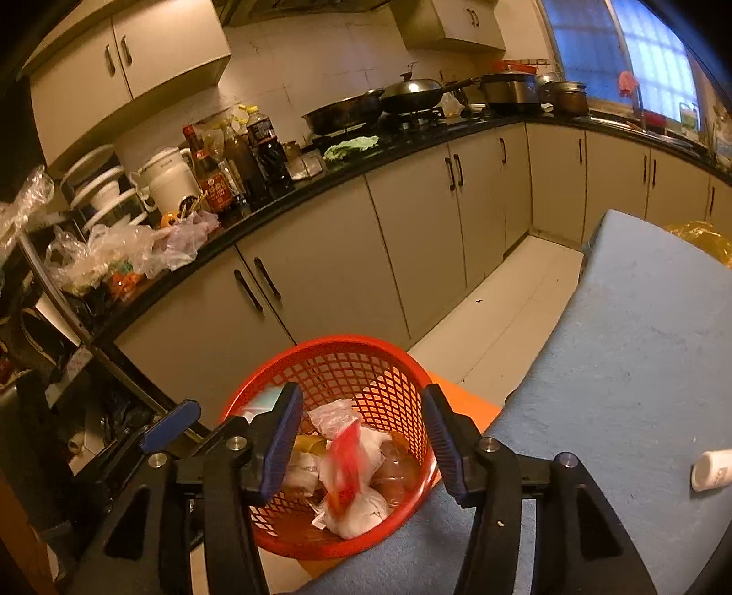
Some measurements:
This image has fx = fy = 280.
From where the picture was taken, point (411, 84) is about 90 centimetres away.
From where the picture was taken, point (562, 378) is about 17 centimetres away.
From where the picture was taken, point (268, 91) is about 84 centimetres away.
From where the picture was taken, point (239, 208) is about 65 centimetres away.
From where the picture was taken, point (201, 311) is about 59 centimetres away.
